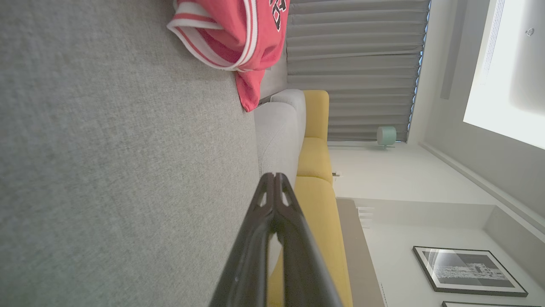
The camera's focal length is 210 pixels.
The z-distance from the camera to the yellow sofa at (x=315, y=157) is 2.16m.
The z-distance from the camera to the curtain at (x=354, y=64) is 3.28m.
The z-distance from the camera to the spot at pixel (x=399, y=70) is 3.18m.
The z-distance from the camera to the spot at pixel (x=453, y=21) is 2.73m.
